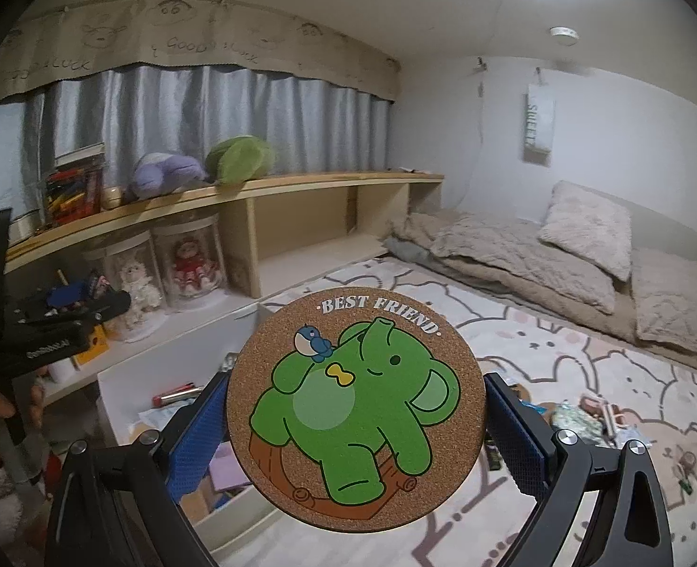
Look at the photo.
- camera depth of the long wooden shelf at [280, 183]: 25.6 in
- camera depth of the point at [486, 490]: 11.6 in
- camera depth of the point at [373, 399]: 3.6 in
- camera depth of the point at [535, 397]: 17.8 in
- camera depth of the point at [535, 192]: 40.9 in
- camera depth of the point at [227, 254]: 27.8 in
